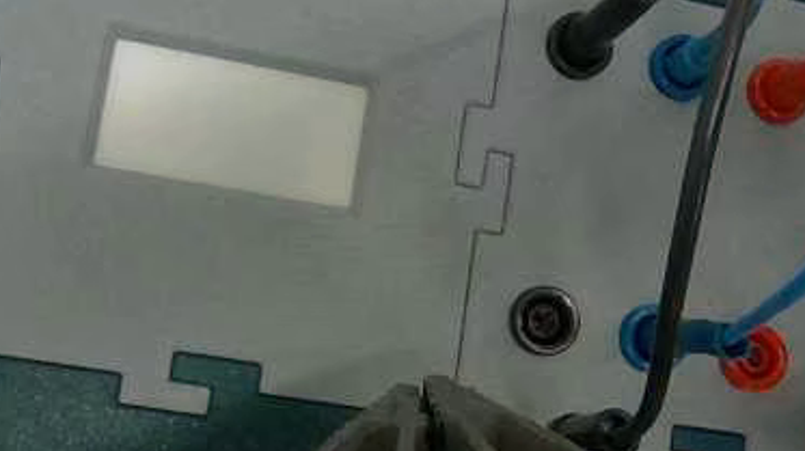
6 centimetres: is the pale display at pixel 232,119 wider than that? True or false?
false
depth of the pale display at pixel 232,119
~17.4 centimetres
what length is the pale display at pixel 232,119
~4.8 centimetres
